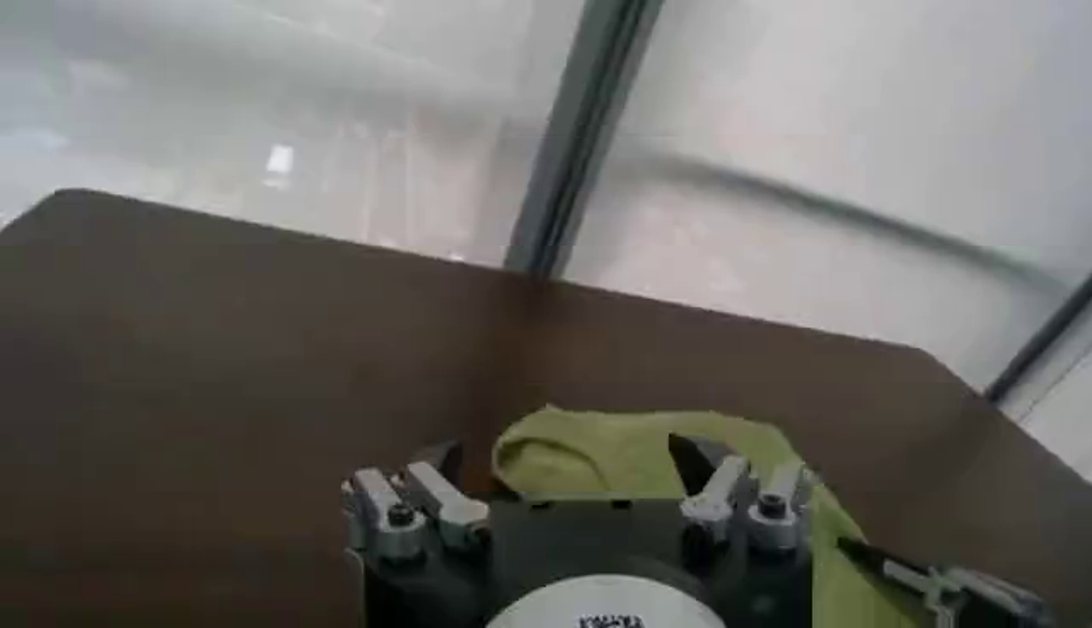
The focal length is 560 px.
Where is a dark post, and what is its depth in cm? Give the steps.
Location: (572, 128)
Endpoints: (548, 121), (609, 144)
Apparent span = sqrt((609 - 548)**2 + (144 - 121)**2) = 65 px
Real span ~ 9.4 cm
Distance from the camera = focal length * real span / apparent span = 560 * 9.4 / 65 = 81.0 cm
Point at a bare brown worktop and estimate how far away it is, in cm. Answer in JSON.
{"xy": [222, 376], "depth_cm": 40.9}
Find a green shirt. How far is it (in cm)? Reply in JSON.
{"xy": [632, 453], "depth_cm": 43.1}
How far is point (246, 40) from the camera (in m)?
0.66
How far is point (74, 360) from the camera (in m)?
0.38
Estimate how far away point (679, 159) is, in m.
0.85
